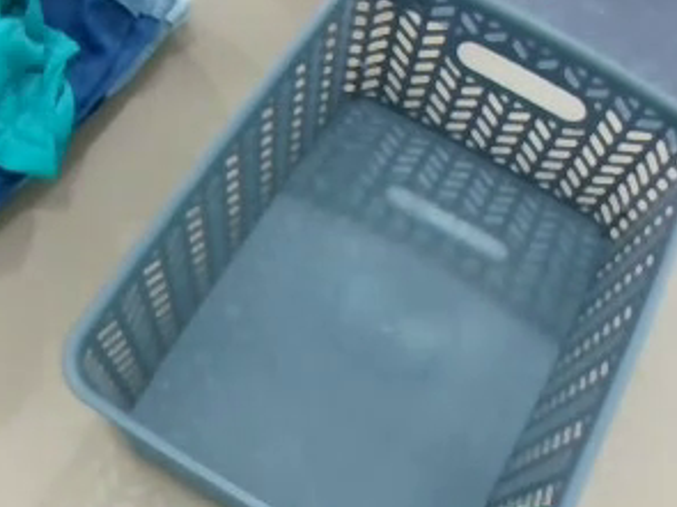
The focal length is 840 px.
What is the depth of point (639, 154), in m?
0.460
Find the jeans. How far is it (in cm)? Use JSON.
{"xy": [113, 8], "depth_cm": 48.7}
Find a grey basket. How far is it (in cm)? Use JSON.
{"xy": [375, 333], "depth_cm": 49.0}
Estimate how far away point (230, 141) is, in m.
0.391
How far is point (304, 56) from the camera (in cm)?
42.4
